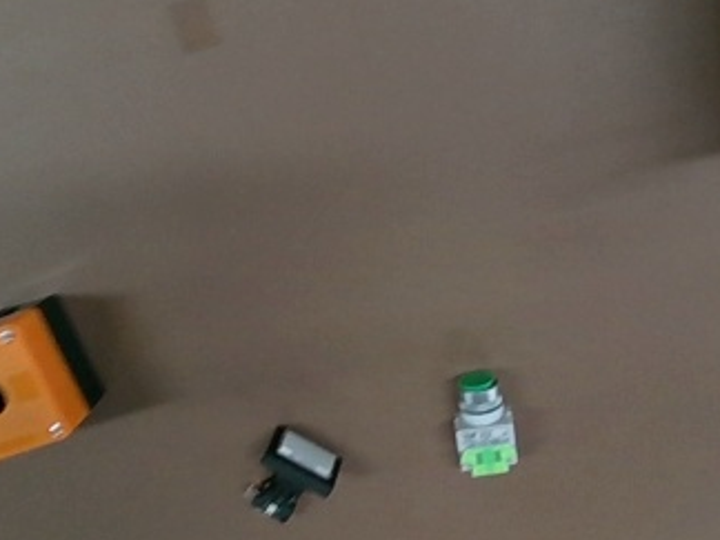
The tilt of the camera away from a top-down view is 16°.
